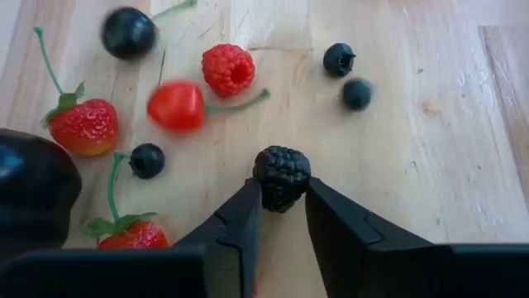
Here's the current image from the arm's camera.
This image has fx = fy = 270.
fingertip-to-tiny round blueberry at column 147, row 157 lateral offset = 6.0 cm to the left
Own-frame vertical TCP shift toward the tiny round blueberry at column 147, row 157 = up
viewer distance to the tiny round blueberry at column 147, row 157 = 11.6 cm
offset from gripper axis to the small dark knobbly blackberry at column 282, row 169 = 0.3 cm to the left; 1.1 cm up
